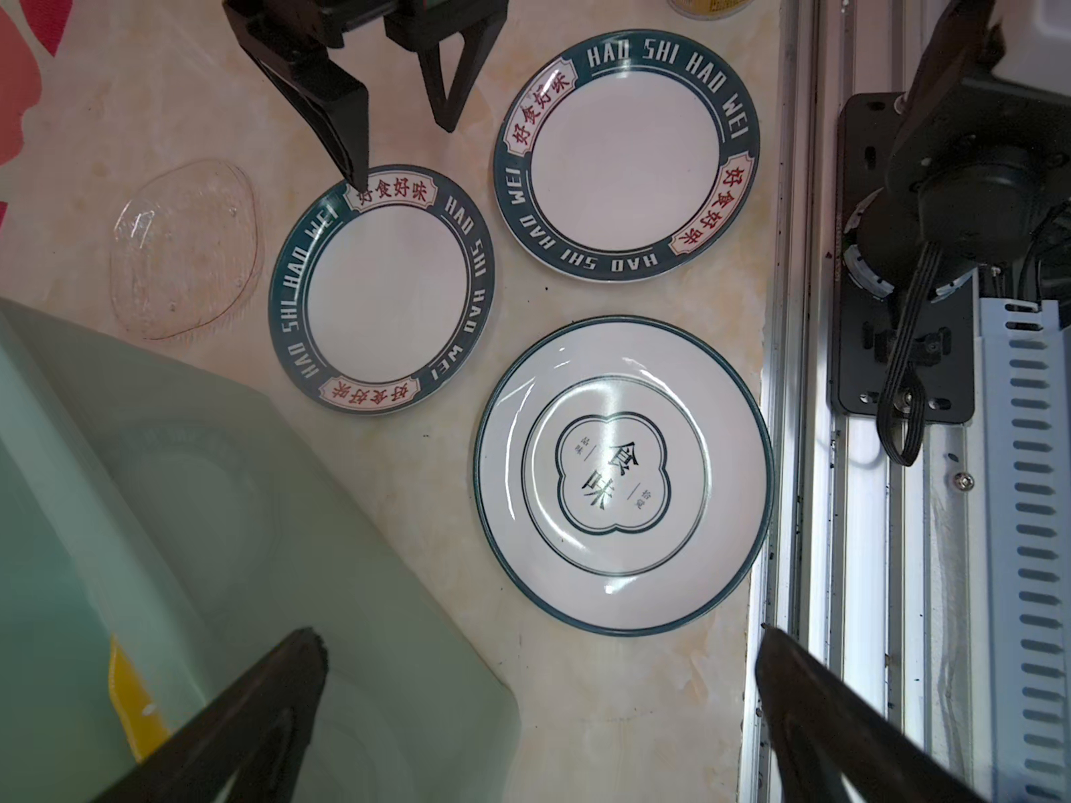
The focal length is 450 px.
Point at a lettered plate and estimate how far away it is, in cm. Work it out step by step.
Location: (625, 489)
Edge pixels: (474, 475), (771, 475)
Apparent size = 771 - 474 = 297 px
Actual size ~ 18.0 cm
Distance from the camera = focal length * actual size / apparent size = 450 * 18.0 / 297 = 27.3 cm
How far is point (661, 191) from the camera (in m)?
0.313
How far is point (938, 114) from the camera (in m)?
0.162
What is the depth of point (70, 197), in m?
0.434
